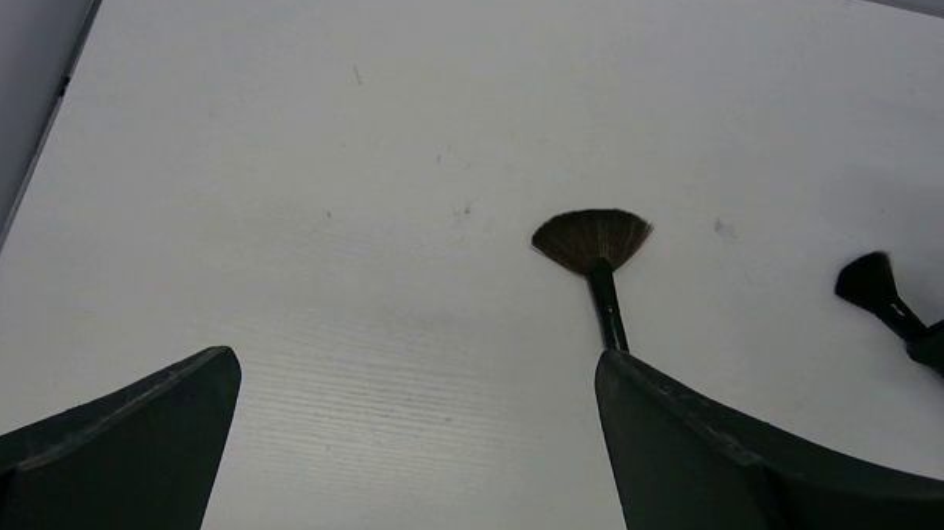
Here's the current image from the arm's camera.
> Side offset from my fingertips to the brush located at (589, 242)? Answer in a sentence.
The arm's lateral step to align the jaws with the brush located at (589, 242) is 0.107 m to the right.
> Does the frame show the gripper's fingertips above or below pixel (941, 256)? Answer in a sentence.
In the frame, the gripper's fingertips are below pixel (941, 256).
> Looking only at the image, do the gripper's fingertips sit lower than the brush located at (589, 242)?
Yes.
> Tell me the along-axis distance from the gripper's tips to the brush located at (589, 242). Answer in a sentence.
To be level with the brush located at (589, 242), the gripper must still advance 0.211 m.
